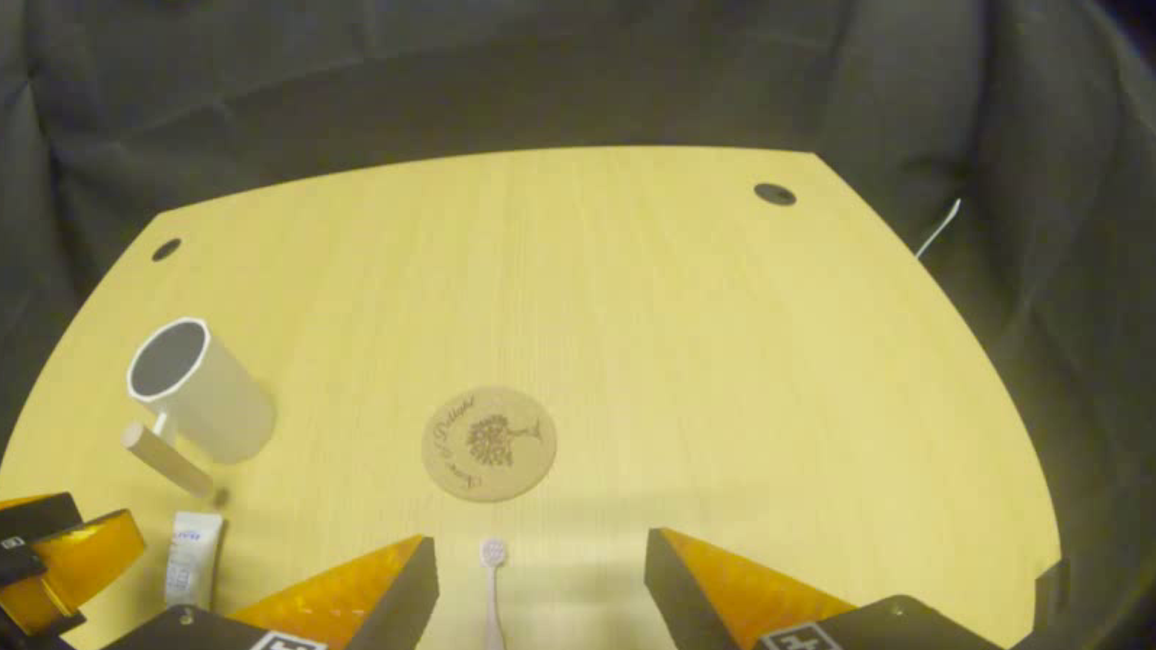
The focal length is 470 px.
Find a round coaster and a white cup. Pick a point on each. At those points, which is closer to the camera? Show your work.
Round coaster: at (488, 437), depth ≈ 31.5 cm
White cup: at (173, 365), depth ≈ 28.3 cm
Compare the depths: 28.3 < 31.5
Closer: white cup
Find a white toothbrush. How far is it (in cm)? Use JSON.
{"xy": [496, 546], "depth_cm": 25.9}
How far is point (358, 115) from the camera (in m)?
0.584
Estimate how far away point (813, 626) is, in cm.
6.7
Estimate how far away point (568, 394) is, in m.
0.340
